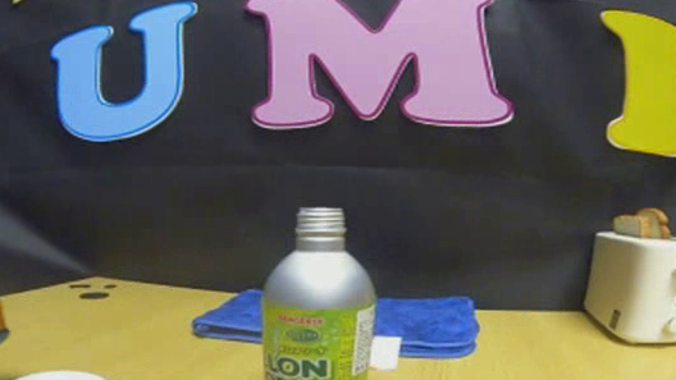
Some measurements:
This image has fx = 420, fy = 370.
1. How far back from the lens is the spot at (177, 63) (mm)?
The camera is 578 mm from the spot at (177, 63).
2. What depth does the camera see the spot at (223, 224) at (mm)?
Depth: 607 mm.
3. What's the camera's distance to the spot at (129, 362) (mm)?
I'd estimate 346 mm.
4. closest to cam between the spot at (183, 344) and the spot at (373, 225)?
The spot at (183, 344) is closer.
5. Which is at less depth: the spot at (195, 247) or the spot at (333, 55)?
It's the spot at (333, 55).
